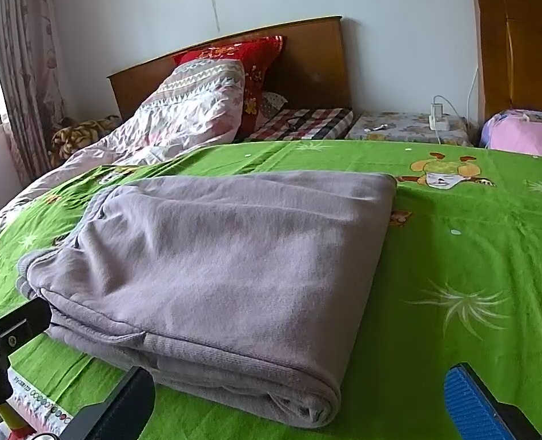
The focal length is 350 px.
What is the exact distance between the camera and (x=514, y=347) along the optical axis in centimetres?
17.3

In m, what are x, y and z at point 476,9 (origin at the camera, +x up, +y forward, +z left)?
(0.934, 1.113, -0.823)

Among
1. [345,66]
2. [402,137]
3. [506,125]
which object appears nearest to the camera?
[506,125]

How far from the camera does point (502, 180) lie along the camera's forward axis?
1.280 feet

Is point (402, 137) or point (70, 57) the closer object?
point (402, 137)

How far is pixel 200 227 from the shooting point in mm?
274

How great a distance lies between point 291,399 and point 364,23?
5.425ft

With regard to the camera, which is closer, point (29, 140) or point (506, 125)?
point (506, 125)

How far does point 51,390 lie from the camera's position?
0.697ft

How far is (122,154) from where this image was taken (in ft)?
4.882

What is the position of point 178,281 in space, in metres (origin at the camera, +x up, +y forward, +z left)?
(-0.039, 0.227, 0.062)

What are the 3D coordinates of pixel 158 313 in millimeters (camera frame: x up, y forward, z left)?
(-52, 193, 66)

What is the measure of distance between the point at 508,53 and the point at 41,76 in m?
2.651

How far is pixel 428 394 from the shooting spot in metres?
0.163

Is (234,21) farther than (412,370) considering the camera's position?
Yes

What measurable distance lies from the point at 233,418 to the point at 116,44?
237.1cm

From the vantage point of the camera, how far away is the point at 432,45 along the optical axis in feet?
4.365

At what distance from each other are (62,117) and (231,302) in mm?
2572

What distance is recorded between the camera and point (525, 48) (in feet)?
3.377

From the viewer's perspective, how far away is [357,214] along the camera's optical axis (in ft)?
0.897

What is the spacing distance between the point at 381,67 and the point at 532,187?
4.305ft

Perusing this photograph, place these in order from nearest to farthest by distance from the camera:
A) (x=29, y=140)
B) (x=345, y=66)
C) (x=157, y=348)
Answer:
(x=157, y=348)
(x=345, y=66)
(x=29, y=140)

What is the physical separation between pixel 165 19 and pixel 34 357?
2.007 meters
